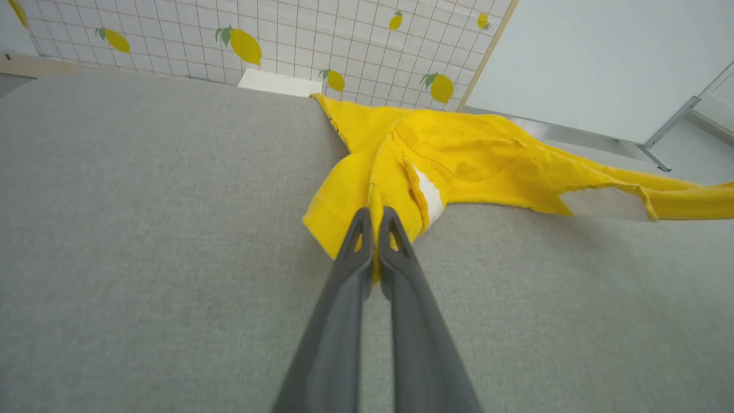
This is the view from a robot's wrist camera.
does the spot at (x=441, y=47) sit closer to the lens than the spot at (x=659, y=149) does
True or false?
True.
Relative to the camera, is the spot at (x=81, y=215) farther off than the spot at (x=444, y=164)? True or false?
False.
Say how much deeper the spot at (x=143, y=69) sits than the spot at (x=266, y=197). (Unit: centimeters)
About 52.8 centimetres.
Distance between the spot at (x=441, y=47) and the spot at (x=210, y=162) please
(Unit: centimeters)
About 75.3 centimetres.
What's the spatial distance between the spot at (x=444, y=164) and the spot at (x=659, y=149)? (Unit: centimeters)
About 162.4 centimetres.
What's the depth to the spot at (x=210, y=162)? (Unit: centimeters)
About 24.6 centimetres.
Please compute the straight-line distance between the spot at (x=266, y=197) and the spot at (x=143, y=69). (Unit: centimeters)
About 83.3 centimetres.
